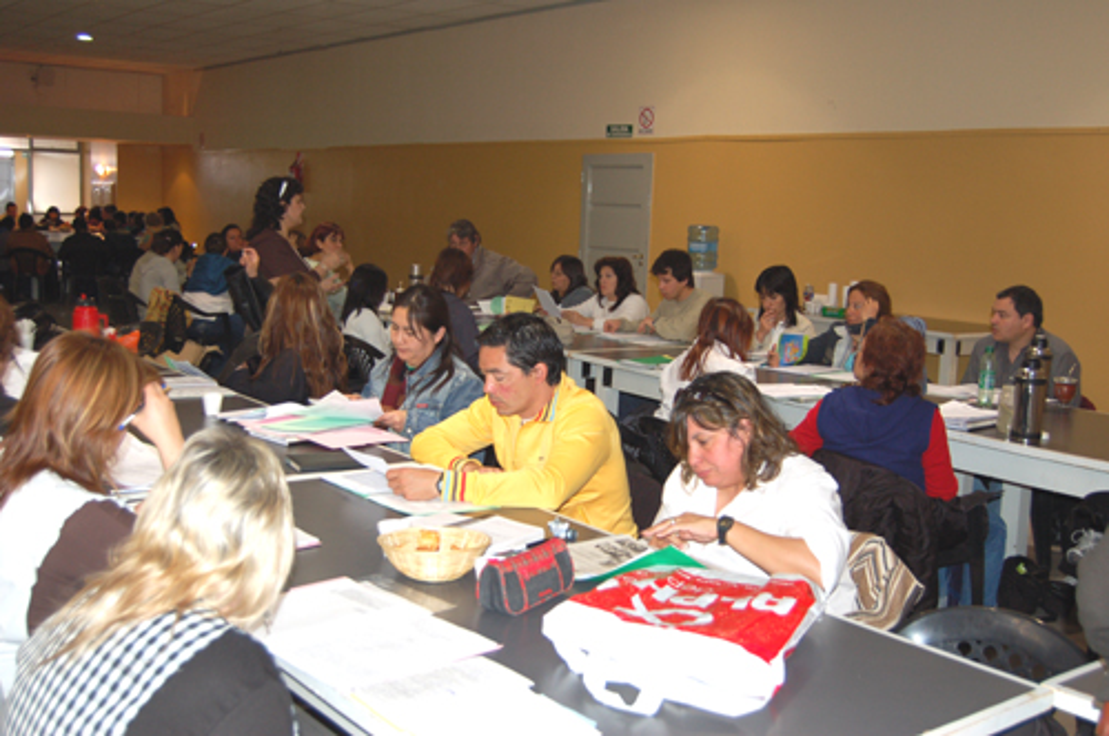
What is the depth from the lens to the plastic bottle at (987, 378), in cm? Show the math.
Edge pixels: (988, 344), (987, 407)
Physical span across the view ≈ 26.2 cm
Apparent span = sqrt((988 - 987)^2 + (407 - 344)^2) = 63 px
Focal length ≈ 970 px
Depth = focal length * physical span / apparent span = 970 * 26.2 / 63 = 403.4 cm
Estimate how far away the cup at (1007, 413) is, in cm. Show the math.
Edge pixels: (1010, 383), (1006, 436)
Physical span across the view ≈ 19.9 cm
Apparent span = sqrt((1010 - 1006)^2 + (436 - 383)^2) = 53 px
Depth = focal length * physical span / apparent span = 970 * 19.9 / 53 = 364.2 cm
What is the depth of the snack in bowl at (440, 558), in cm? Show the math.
Edge pixels: (377, 542), (490, 542)
Physical span across the view ≈ 22.0 cm
Apparent span = 490 - 377 = 113 px
Depth = focal length * physical span / apparent span = 970 * 22.0 / 113 = 188.8 cm
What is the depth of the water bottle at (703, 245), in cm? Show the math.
Edge pixels: (702, 224), (702, 271)
Physical span across the view ≈ 38.2 cm
Apparent span = 271 - 224 = 47 px
Depth = focal length * physical span / apparent span = 970 * 38.2 / 47 = 788.4 cm
